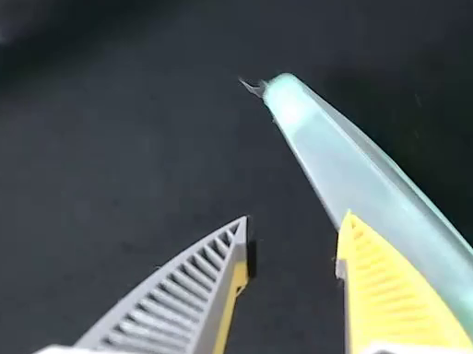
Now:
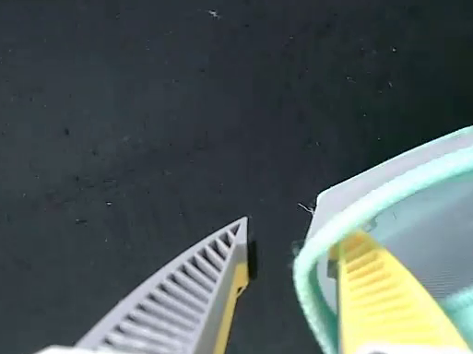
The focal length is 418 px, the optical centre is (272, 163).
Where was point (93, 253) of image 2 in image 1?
hidden
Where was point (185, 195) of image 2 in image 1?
hidden
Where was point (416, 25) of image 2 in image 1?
[438, 73]
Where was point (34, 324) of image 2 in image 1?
out of view
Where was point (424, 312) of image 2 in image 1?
on the gripper
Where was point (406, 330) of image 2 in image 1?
on the gripper
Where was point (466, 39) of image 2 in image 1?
out of view
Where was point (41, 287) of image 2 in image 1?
out of view
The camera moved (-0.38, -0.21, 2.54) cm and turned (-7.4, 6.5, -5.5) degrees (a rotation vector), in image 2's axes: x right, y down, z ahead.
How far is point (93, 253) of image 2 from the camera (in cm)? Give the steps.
In image 1: hidden, so can't triangulate
Depth by eye ≈ 31.8 cm
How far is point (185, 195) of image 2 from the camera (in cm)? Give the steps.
In image 1: hidden, so can't triangulate
Depth by eye ≈ 31.5 cm
